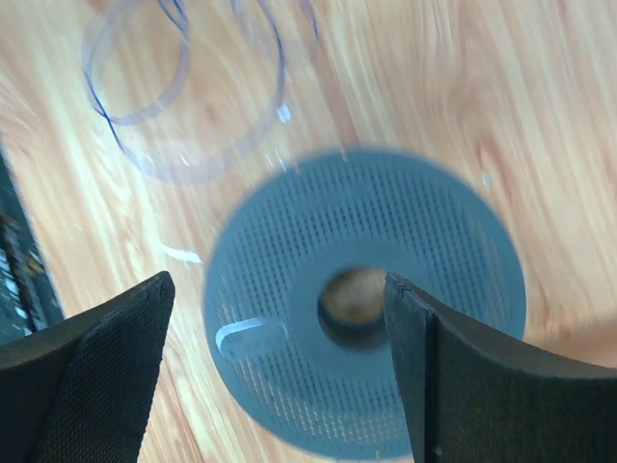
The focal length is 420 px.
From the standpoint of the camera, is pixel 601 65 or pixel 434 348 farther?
pixel 601 65

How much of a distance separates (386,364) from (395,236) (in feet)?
0.26

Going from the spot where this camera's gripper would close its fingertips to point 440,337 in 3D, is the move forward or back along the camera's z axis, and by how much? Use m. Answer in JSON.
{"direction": "back", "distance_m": 0.056}

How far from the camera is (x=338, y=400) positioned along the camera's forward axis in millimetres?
263

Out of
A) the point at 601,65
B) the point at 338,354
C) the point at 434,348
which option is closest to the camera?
the point at 434,348

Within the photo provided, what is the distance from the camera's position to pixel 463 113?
1.025 feet

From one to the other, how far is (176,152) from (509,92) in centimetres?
25.6

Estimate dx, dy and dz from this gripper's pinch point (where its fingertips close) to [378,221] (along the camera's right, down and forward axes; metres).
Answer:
(0.053, -0.025, 0.105)

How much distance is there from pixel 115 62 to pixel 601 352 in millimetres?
412

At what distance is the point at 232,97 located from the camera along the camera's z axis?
0.32m

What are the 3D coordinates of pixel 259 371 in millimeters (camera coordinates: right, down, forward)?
(-31, 89, 263)

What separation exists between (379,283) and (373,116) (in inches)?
5.02

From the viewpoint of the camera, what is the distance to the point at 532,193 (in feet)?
1.03

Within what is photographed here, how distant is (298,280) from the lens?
0.846 ft

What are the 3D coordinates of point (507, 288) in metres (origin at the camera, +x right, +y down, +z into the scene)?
(0.121, 0.035, 0.254)

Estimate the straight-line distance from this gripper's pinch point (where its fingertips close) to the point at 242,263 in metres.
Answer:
0.11

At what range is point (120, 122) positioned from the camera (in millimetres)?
322

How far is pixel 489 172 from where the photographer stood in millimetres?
315

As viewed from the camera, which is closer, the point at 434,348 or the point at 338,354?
the point at 434,348

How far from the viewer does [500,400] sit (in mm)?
66

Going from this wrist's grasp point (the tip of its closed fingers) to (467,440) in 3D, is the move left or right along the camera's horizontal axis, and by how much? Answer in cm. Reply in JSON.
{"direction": "right", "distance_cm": 4.0}

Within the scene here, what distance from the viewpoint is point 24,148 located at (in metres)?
0.33

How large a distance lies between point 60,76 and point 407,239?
0.29 m

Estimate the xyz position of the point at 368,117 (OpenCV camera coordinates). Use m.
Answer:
(0.046, -0.087, 0.315)

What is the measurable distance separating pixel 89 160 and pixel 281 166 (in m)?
0.15

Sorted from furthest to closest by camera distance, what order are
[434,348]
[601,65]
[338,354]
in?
[601,65] → [338,354] → [434,348]

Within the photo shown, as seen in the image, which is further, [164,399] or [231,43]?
[164,399]
